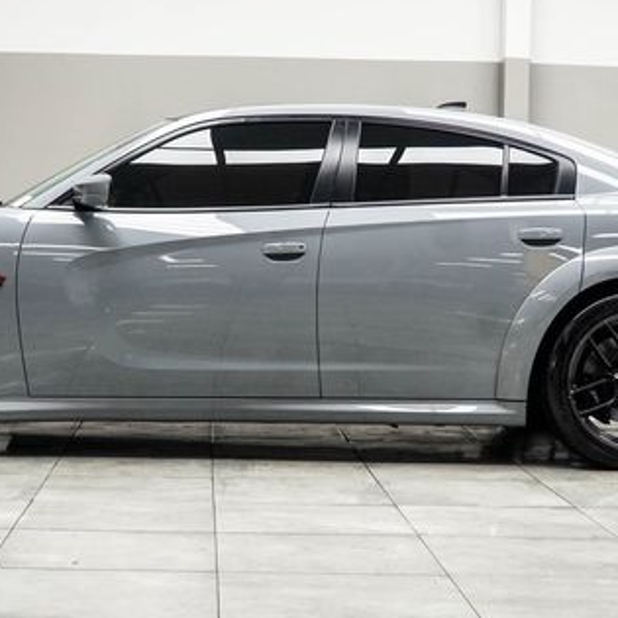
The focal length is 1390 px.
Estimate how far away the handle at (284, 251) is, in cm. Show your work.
Endpoints: (261, 252), (307, 250)
Physical size ≈ 18.0 cm
Size in the image = √((307 - 261)² + (252 - 250)²) = 46 px
Distance = focal length · physical size / size in the image = 1390 · 18.0 / 46 = 543.9 cm
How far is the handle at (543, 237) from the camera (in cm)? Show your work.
Endpoints: (517, 237), (563, 237)
Physical size ≈ 18.1 cm
Size in the image = 563 - 517 = 46 px
Distance = focal length · physical size / size in the image = 1390 · 18.1 / 46 = 546.9 cm
